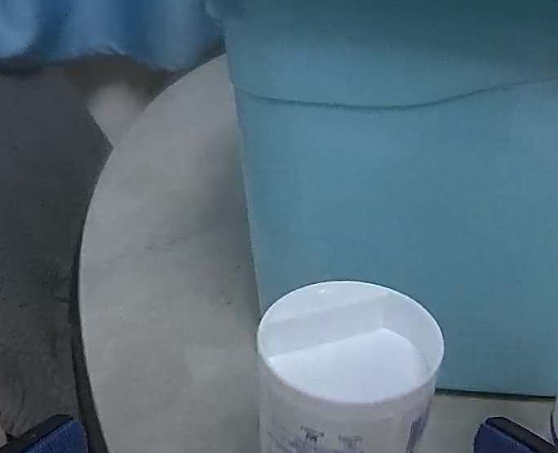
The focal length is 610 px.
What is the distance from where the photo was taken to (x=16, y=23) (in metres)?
0.718

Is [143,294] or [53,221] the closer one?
[143,294]

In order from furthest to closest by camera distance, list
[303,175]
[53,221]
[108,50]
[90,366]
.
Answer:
[108,50] > [53,221] > [90,366] > [303,175]

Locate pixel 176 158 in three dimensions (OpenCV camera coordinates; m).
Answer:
(-0.075, -0.050, 0.442)

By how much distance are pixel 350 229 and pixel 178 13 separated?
2.160 feet

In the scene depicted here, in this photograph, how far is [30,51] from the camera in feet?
2.447

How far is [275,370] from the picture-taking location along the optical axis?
0.133m

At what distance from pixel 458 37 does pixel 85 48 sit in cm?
79.8

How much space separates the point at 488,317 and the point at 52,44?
2.526 feet

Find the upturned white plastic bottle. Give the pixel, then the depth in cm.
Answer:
[345, 429], 13.0 cm

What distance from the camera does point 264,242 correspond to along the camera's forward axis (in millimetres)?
216

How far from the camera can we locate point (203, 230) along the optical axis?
351 millimetres

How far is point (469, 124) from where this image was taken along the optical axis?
169mm

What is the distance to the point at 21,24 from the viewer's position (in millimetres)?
724

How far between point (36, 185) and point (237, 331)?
543 millimetres

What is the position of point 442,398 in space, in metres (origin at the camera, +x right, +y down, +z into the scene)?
(0.067, 0.070, 0.238)

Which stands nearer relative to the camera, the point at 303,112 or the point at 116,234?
the point at 303,112

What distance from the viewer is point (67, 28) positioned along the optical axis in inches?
32.00
